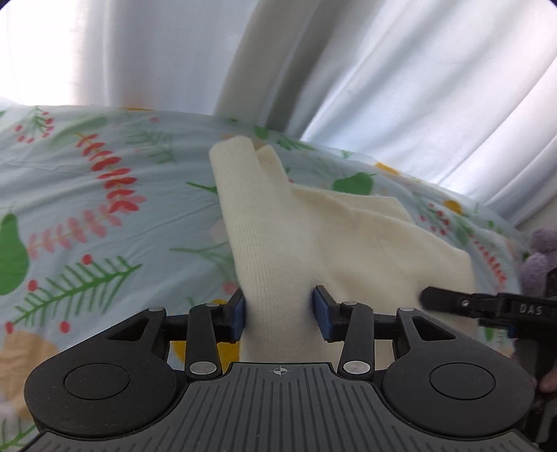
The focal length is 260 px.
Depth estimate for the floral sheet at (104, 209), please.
7.9 inches.
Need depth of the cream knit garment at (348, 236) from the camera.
8.6 inches.
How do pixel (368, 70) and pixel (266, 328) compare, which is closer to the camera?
Pixel (266, 328).
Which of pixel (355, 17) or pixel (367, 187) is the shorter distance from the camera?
Pixel (355, 17).
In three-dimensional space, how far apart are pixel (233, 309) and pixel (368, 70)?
13.5 inches.
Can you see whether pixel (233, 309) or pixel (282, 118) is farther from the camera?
Pixel (282, 118).
